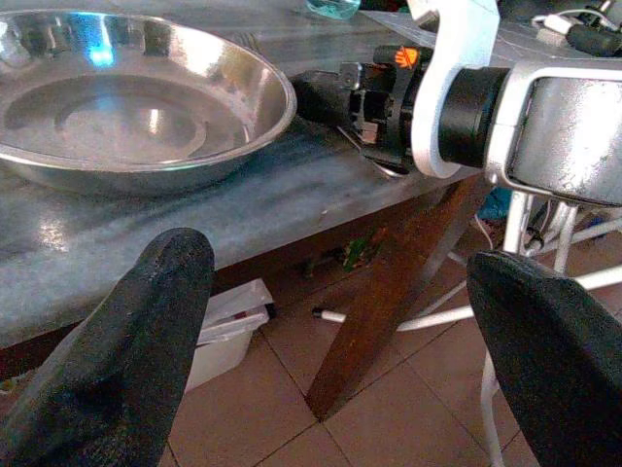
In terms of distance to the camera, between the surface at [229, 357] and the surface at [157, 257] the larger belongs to the surface at [229, 357].
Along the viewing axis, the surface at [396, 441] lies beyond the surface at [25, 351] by 683 millimetres.
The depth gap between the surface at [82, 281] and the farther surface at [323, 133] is 108 millimetres.
